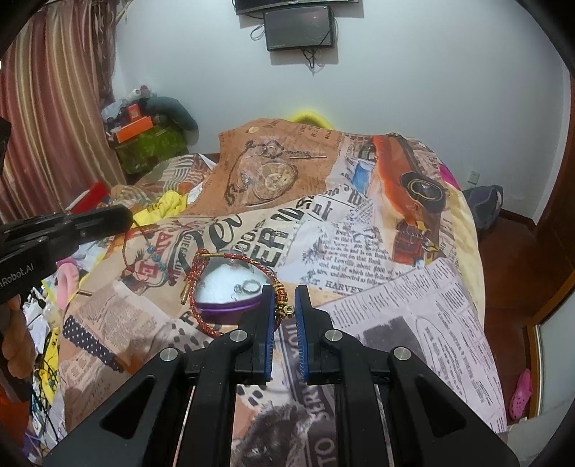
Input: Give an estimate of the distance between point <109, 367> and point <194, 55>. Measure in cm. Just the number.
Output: 180.1
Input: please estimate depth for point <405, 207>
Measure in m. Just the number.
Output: 0.520
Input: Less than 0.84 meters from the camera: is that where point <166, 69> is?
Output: no
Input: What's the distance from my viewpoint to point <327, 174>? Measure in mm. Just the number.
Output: 532
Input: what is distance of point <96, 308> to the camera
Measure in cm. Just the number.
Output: 23.6
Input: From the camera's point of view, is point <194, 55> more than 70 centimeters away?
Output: yes
